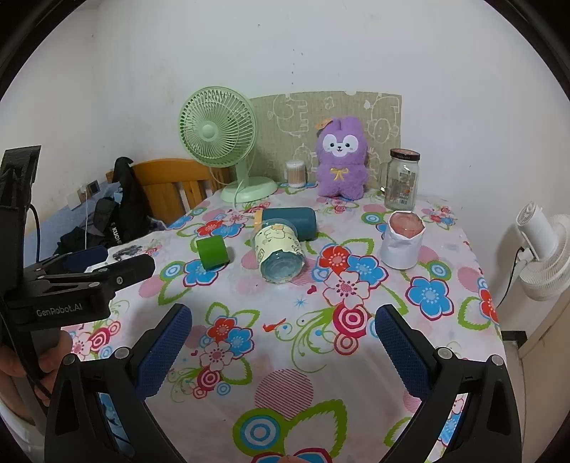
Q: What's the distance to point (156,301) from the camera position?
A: 30cm
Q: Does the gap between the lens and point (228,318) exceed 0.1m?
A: yes
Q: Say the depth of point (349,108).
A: 49cm
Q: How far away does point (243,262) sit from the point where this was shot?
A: 36cm
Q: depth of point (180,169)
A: 77cm
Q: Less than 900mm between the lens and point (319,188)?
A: yes
